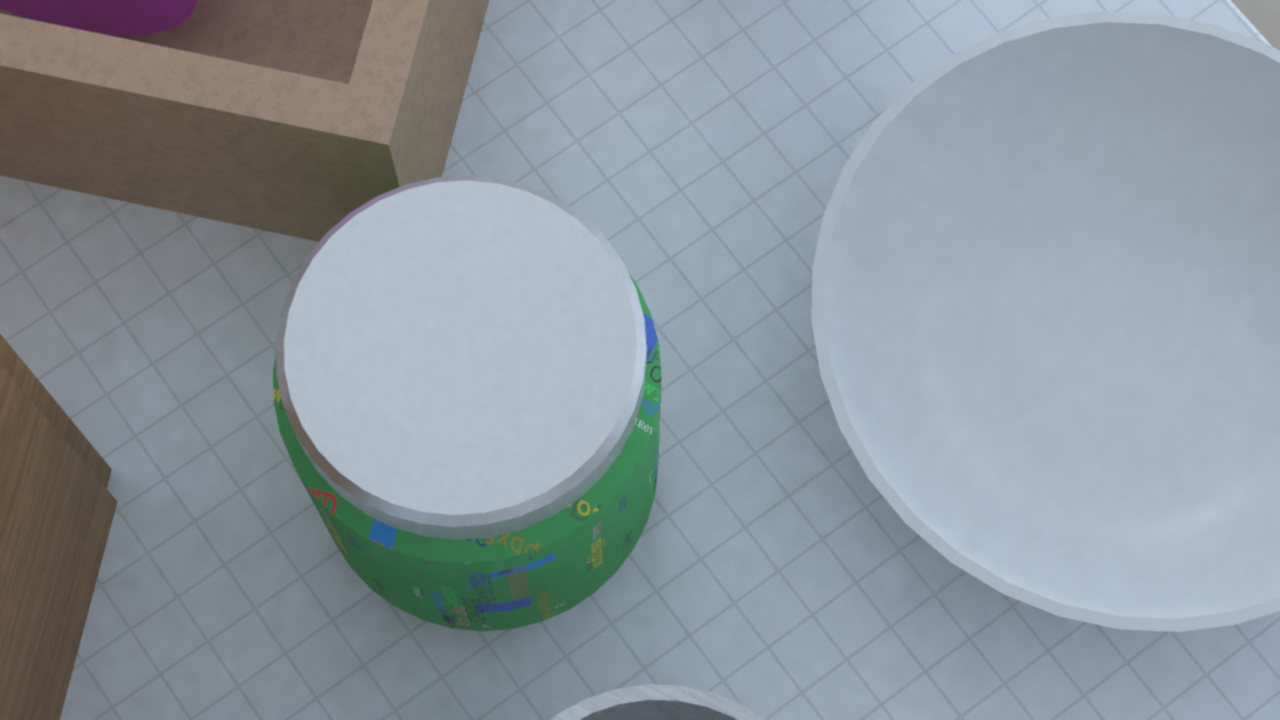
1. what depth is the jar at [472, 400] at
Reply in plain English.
Relative to the camera, the jar at [472, 400] sits at a depth of 46.5cm.
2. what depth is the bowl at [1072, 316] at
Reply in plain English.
Relative to the camera, the bowl at [1072, 316] sits at a depth of 57.1cm.
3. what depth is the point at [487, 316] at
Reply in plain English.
Relative to the camera, the point at [487, 316] sits at a depth of 47.1cm.
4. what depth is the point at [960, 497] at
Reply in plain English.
Relative to the camera, the point at [960, 497] sits at a depth of 54.5cm.
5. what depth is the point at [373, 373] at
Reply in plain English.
Relative to the camera, the point at [373, 373] sits at a depth of 46.7cm.
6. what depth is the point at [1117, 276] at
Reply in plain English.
Relative to the camera, the point at [1117, 276] sits at a depth of 57.5cm.
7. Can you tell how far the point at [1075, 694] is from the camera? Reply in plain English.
The distance between the lens and the point at [1075, 694] is 54.5cm.
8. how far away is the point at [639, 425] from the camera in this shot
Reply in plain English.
The scene depth at the point at [639, 425] is 48.2cm.
